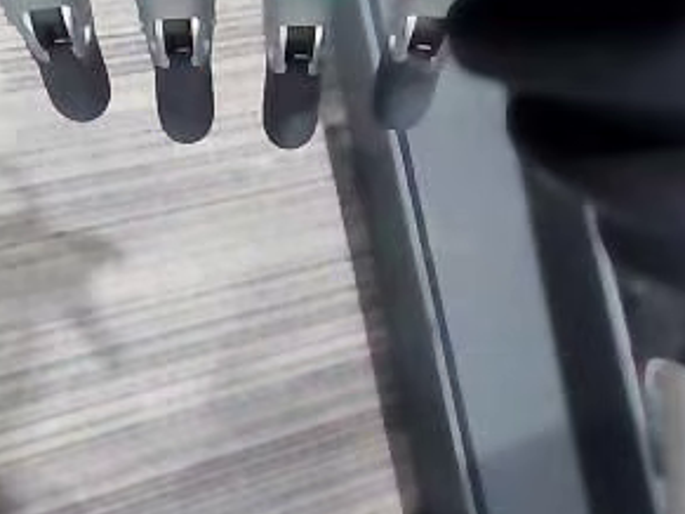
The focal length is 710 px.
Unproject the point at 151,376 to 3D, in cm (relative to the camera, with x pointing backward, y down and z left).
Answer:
(-58.2, 10.0, 16.0)

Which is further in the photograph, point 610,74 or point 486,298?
point 486,298

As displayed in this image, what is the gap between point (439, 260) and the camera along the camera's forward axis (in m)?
0.532

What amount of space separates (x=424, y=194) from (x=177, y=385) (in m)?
0.258

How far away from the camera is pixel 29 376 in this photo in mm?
543

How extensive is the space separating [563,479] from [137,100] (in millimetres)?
454

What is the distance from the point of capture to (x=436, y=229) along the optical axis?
53.2 centimetres

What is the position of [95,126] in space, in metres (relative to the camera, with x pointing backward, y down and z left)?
(-0.571, -0.107, 0.202)

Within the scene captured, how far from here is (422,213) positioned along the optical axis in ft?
1.734

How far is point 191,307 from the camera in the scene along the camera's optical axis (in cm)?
59.7

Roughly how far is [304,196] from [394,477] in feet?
0.898

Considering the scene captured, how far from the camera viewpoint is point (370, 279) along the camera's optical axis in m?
0.665

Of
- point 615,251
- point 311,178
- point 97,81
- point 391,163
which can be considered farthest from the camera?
point 311,178

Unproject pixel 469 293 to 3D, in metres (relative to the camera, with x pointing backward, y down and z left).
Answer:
(-0.540, 0.027, -0.092)

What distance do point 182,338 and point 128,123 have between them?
184 mm

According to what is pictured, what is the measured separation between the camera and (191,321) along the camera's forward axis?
23.50 inches

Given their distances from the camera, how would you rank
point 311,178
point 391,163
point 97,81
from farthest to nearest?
1. point 311,178
2. point 391,163
3. point 97,81

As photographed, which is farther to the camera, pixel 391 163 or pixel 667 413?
pixel 391 163

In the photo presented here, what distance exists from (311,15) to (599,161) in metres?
0.082

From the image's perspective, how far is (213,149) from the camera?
2.000ft

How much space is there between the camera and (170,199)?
594 mm

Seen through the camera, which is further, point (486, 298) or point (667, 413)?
point (486, 298)

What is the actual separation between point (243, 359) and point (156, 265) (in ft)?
0.366
